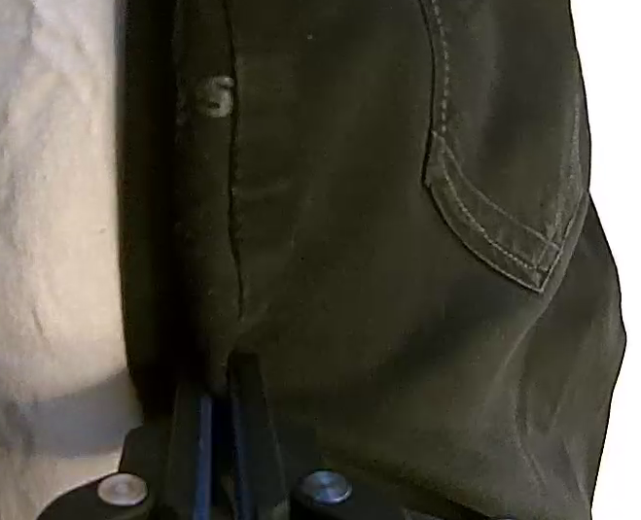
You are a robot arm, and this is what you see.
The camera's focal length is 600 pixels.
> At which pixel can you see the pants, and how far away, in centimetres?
(360, 86), 16.0 cm
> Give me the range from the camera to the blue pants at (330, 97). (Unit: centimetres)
Not in the image
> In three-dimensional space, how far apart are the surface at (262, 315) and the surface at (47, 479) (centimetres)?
6.4
